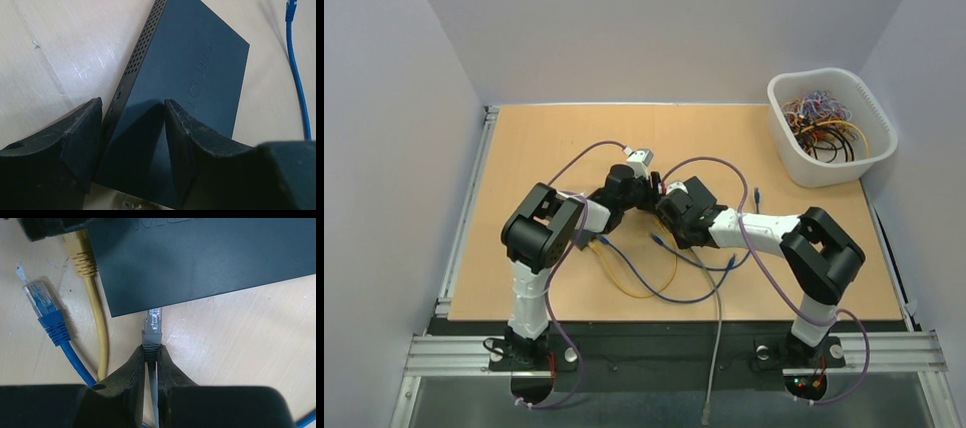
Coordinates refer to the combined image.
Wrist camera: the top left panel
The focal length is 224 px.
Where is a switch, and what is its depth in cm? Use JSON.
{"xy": [191, 82], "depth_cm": 16.3}
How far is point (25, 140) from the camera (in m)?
0.081
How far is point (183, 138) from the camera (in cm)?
8.5
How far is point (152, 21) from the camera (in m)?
0.170
